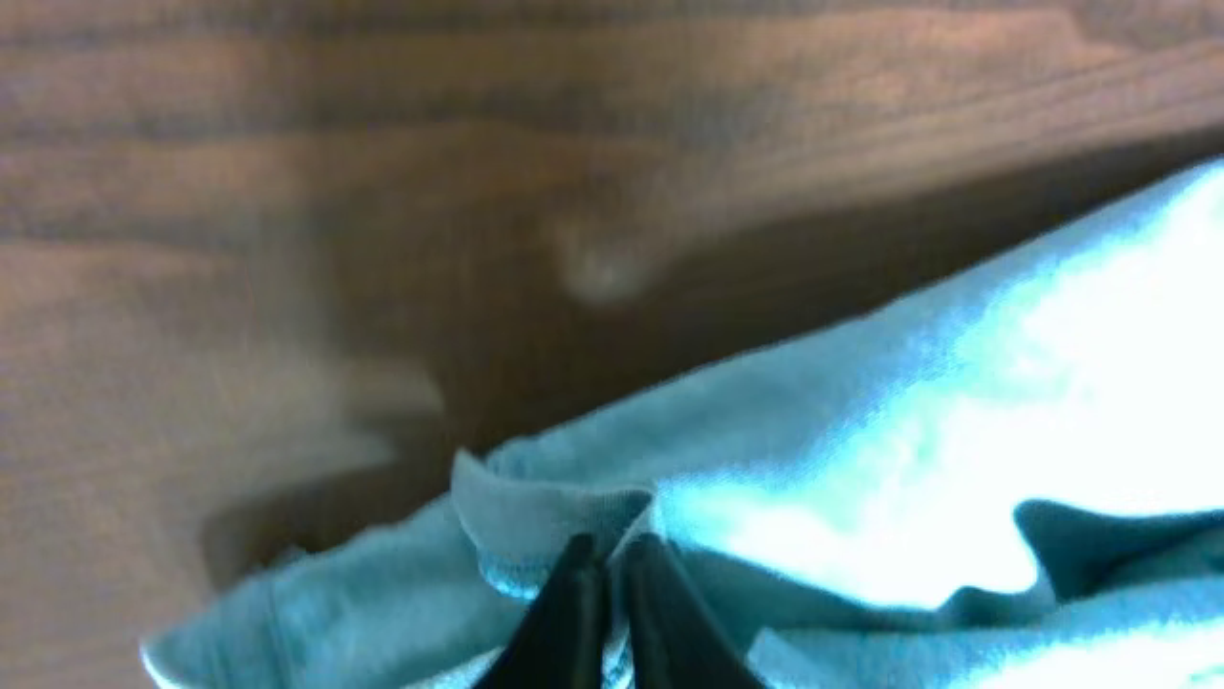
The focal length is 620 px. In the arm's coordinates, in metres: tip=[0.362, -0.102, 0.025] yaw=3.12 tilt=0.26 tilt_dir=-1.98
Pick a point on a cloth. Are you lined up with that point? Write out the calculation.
Cloth: at (924, 485)
Where the gripper would land: (594, 471)
Error right in the image ≈ 0.051 m
Error up in the image ≈ 0.010 m, after correcting for the viewing angle (in raw pixels, the point is below the landing spot)
Image right, in the arm's axes = (cos(yaw), sin(yaw)) = (cos(3.12), sin(3.12)) = (-1.000, 0.022)
Image up, in the arm's axes = (-sin(yaw), cos(yaw)) = (-0.022, -1.000)
Move = error right × image right + error up × image up = 0.051 × (-1.000, 0.022) + 0.010 × (-0.022, -1.000) = (-0.051, -0.009) m
Goal = tip + move = (0.362, -0.102) + (-0.051, -0.009) = (0.311, -0.111) m
Distance to move = √((-0.051)² + (-0.009)²) = 0.052 m
Lined up (within 0.02 m)? 0.052 ≥ 0.02, so no
